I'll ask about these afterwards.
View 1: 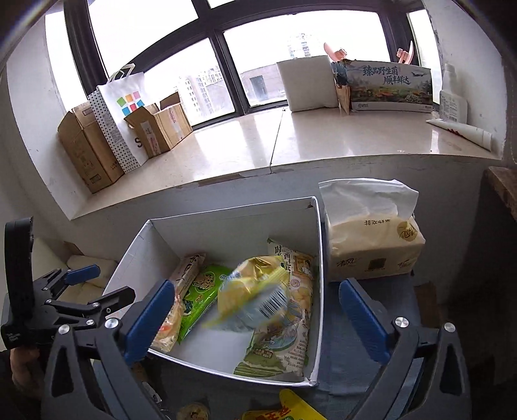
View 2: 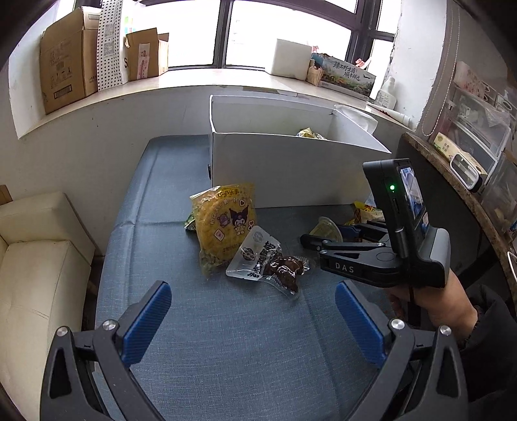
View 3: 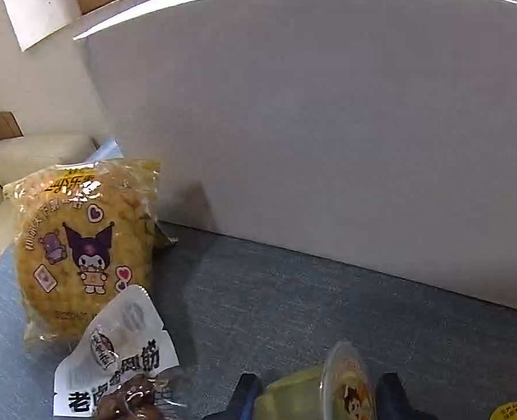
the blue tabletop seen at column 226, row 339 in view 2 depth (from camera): 174 mm
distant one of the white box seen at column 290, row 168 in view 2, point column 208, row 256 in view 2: the white box seen at column 290, row 168 in view 2
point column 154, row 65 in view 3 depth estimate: 129 mm
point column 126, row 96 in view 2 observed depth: 328 mm
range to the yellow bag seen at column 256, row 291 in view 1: 183 mm
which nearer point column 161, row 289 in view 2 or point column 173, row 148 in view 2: point column 161, row 289 in view 2
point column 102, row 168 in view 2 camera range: 445 mm
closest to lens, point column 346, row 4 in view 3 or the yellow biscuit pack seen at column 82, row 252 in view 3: point column 346, row 4 in view 3
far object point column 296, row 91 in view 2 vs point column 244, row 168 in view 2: point column 296, row 91 in view 2
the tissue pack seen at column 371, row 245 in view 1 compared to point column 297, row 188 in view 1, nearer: the tissue pack seen at column 371, row 245 in view 1
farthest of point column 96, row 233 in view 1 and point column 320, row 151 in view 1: point column 96, row 233 in view 1
